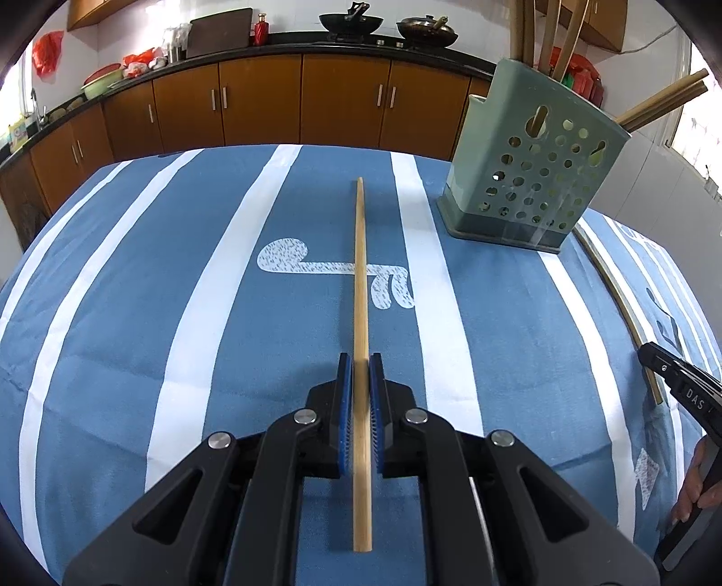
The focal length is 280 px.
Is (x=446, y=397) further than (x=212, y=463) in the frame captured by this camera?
Yes

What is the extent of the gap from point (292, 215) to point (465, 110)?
1284mm

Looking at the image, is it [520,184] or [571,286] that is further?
[571,286]

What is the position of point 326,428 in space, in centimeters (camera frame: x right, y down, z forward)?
(-1.0, 4.1, 7.6)

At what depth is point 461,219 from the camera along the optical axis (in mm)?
196

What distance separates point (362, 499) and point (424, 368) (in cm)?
7.0

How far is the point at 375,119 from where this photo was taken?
1.083 metres

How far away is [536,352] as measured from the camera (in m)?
0.144

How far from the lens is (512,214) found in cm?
18.9

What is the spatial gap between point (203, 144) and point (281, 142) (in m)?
0.404

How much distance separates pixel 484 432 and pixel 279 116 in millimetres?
1325

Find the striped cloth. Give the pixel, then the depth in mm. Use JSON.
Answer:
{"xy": [136, 316], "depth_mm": 127}

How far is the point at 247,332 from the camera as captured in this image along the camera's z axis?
0.134 m

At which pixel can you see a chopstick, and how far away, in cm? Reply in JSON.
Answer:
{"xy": [360, 271], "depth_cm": 16.4}

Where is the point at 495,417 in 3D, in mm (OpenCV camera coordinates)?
(68, 62, 118)

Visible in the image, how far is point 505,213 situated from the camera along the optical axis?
7.40 inches

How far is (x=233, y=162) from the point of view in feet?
0.820

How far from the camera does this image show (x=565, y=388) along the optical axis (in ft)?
0.423

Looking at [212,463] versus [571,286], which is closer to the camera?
[212,463]
